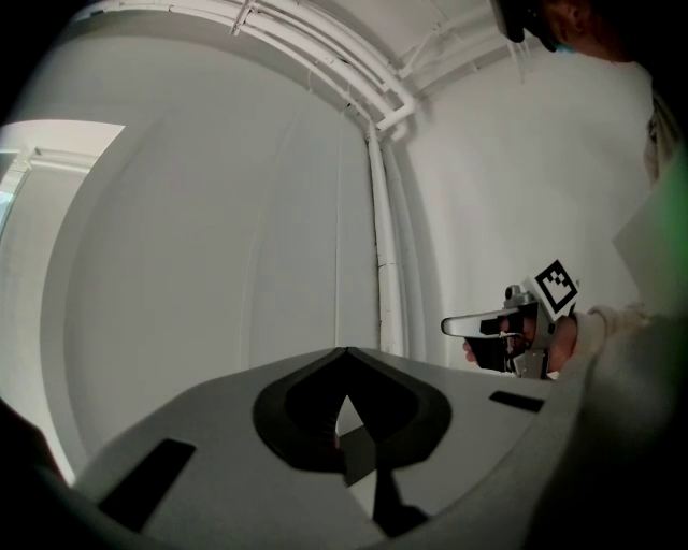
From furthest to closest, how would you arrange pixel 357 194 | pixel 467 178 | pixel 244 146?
pixel 467 178, pixel 357 194, pixel 244 146

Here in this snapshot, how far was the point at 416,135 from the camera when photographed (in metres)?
1.172

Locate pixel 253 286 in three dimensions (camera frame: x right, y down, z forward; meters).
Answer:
(-0.237, 0.028, 0.383)

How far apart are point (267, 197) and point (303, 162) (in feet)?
0.833

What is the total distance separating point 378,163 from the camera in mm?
881

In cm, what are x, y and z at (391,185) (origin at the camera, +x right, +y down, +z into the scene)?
(31.9, -62.2, 101.3)

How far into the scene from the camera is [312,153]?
0.604 metres

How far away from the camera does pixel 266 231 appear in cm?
42.9

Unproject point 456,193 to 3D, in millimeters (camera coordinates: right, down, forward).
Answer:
(769, -566, 930)

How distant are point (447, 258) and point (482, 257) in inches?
8.31

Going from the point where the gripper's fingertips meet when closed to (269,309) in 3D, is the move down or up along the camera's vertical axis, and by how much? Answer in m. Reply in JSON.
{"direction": "down", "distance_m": 0.039}

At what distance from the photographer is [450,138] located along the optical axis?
3.150 feet

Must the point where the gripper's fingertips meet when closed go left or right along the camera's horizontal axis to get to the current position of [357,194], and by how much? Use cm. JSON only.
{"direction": "right", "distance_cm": 5.2}

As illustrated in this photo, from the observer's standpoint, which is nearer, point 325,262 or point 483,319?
point 483,319

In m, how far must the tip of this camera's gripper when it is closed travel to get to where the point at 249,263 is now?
0.385

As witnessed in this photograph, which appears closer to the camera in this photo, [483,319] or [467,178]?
[483,319]

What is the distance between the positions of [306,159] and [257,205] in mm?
332

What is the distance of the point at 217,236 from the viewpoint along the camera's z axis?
33.5 cm

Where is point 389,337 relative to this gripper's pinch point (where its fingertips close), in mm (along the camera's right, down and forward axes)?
(174, 205, 520)

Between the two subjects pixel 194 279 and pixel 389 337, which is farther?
pixel 389 337

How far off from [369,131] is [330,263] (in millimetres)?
1113

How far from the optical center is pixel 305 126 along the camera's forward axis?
0.603 meters

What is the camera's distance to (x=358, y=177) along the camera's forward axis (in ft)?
2.653

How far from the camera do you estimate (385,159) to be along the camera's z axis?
3.555ft

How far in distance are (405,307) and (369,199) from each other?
603 mm

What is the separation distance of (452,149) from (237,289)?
1.632m

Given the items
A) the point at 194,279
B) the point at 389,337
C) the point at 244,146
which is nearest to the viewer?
the point at 194,279
